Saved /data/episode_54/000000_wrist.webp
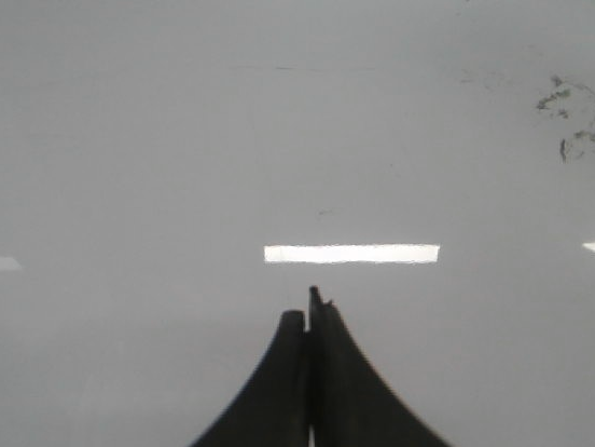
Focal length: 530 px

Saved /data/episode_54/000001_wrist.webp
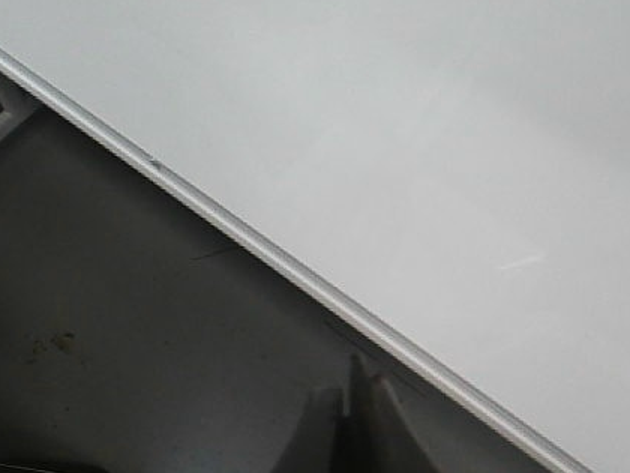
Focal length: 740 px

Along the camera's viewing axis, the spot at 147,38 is 49 centimetres out.
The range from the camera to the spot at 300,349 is 116 centimetres.
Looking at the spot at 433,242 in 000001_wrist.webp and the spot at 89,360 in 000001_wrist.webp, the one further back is the spot at 89,360 in 000001_wrist.webp.
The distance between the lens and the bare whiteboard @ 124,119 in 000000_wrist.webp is 35 centimetres.
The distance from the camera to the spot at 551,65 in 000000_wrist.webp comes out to 34 centimetres.
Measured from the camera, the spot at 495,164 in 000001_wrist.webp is 39 centimetres away.
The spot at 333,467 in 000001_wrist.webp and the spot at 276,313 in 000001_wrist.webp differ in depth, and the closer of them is the spot at 333,467 in 000001_wrist.webp.
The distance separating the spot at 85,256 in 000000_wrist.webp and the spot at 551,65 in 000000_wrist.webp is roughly 32 centimetres.
